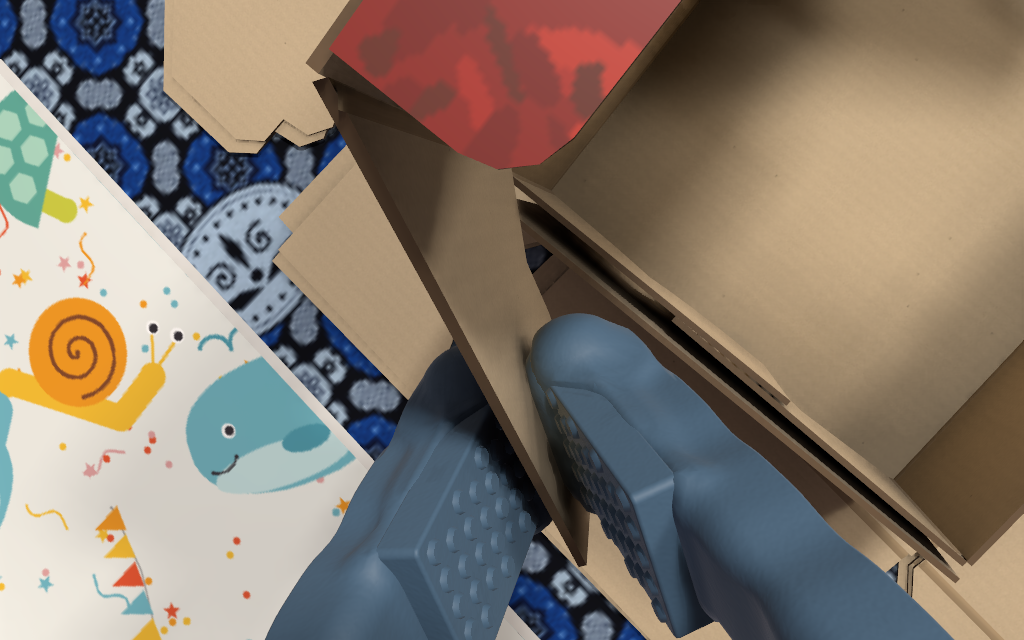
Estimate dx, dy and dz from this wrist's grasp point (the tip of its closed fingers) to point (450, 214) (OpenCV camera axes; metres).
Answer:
(-0.012, -0.025, -0.034)

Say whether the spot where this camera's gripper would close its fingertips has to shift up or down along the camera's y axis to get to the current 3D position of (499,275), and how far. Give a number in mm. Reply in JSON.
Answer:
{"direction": "up", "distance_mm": 19}

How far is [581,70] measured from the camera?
6.3 cm

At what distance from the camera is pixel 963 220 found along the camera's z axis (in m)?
0.230

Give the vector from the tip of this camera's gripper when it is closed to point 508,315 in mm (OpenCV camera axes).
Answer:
(-5, -14, -13)

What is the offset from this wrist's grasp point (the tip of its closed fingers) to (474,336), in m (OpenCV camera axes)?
(-0.009, -0.011, -0.039)

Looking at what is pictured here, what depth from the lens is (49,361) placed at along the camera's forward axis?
11.42 inches

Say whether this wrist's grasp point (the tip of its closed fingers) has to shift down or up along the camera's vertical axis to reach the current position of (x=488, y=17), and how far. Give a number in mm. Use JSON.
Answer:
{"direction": "up", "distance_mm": 35}

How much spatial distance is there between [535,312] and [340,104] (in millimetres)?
86

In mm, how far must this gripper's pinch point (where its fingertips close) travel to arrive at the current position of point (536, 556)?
141

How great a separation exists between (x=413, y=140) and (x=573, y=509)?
0.065 metres

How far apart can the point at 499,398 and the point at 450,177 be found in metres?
0.028

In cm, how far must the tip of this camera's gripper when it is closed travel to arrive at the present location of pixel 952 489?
11.9

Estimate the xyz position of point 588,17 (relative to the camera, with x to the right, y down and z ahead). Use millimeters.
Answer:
(5, -21, 63)

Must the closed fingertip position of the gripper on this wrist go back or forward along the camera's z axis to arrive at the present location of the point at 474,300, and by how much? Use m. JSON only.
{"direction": "back", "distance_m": 0.034}

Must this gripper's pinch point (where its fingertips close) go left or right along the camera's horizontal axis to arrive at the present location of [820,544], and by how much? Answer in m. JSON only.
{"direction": "right", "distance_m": 0.024}

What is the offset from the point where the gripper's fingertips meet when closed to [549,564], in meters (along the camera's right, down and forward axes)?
(0.007, 0.060, 0.128)

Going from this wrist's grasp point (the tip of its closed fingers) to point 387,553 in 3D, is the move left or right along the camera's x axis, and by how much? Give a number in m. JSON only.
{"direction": "left", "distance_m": 0.018}

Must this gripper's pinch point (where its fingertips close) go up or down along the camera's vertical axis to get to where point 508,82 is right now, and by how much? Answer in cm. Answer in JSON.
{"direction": "up", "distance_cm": 3.0}

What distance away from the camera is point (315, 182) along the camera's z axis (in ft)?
0.880
